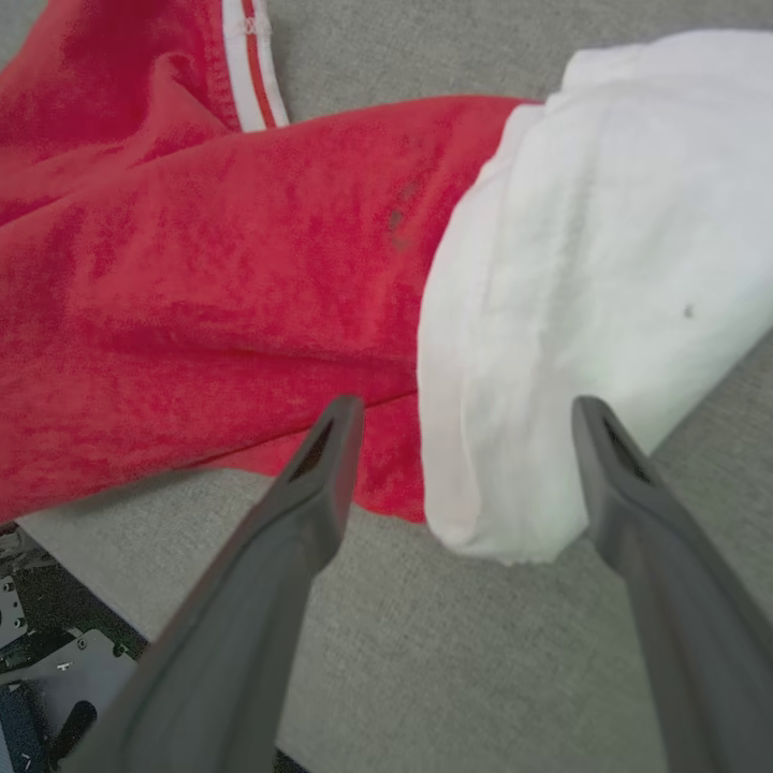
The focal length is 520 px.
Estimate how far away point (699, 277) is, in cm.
10.2
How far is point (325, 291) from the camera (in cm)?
14.0
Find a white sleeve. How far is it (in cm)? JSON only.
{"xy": [654, 236], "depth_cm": 10.2}
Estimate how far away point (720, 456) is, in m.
0.137
